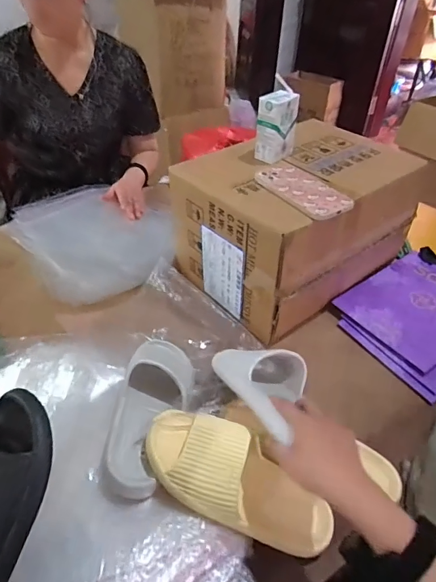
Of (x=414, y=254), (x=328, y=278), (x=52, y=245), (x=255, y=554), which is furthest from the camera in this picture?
(x=52, y=245)

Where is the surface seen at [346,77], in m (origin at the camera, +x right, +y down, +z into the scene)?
(0.793, -1.318, 2.546)

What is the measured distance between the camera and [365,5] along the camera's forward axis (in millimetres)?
2311

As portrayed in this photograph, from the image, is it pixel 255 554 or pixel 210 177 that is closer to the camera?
pixel 255 554

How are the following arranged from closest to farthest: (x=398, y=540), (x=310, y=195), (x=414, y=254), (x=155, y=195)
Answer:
(x=398, y=540), (x=310, y=195), (x=414, y=254), (x=155, y=195)

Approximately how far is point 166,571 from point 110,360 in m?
0.31

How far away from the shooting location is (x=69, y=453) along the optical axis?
0.53 m

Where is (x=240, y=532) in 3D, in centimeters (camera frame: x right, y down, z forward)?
(2.6, 27.9, 47.8)

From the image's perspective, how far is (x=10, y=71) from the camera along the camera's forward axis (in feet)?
3.22

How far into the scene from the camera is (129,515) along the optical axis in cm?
48.3

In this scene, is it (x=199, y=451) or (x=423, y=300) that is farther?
(x=423, y=300)

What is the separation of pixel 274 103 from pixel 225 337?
1.304 feet

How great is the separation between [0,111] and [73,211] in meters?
0.30

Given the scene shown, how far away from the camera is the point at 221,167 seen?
2.292 ft

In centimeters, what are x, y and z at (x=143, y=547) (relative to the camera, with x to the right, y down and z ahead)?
(-8.3, 28.4, 45.8)

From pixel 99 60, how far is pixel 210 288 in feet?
2.20

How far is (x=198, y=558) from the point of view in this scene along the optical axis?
454mm

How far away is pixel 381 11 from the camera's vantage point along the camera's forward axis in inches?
89.35

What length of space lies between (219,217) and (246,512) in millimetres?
420

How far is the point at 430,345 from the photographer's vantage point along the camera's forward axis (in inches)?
27.47

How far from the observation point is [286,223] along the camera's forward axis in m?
0.60

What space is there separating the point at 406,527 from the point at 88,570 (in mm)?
322

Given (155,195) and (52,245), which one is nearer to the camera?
(52,245)
